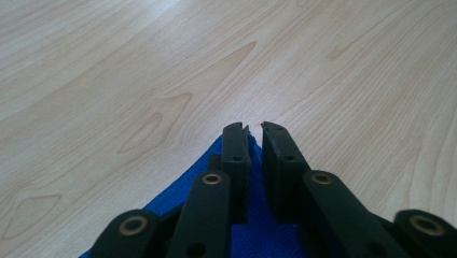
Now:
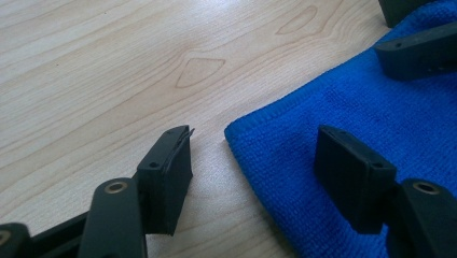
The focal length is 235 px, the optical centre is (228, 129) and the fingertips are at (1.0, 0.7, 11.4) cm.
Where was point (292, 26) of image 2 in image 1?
[135, 140]
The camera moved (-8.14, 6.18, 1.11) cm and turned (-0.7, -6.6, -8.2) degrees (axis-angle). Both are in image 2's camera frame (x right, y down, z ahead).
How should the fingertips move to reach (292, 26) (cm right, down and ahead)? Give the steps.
Match in image 1: (135, 140)
Lens distortion: small
Corrected for the turn = (135, 140) rotated by (0.7, 6.6, 8.2) degrees = (165, 126)
Shift in x = 165 − 292 = -127 px
Pixels from centre = 165 − 228 = -63 px
Depth = (focal length × move right − pixels from centre × move ahead) / shift = (235 × (-8.14) − (-63) × 1.11) / (-127) = (-1912.9 − (-69.93)) / (-127) = -1842.97 / (-127) = 14.5 cm
Right of the camera = (x − centre x) × depth / focal length = (292 − 228) × 14.5 / 235 = 3.9 cm
Down from the camera = (y − centre y) × depth / focal length = (26 − 129) × 14.5 / 235 = -6.4 cm
From the fingertips = (right, down, depth) − fingertips = (3.9, -6.4, 14.5) − (1.0, 0.7, 11.4) = (2.9, -7.1, 3.1) cm
Would closing now pinch that exact spot? no
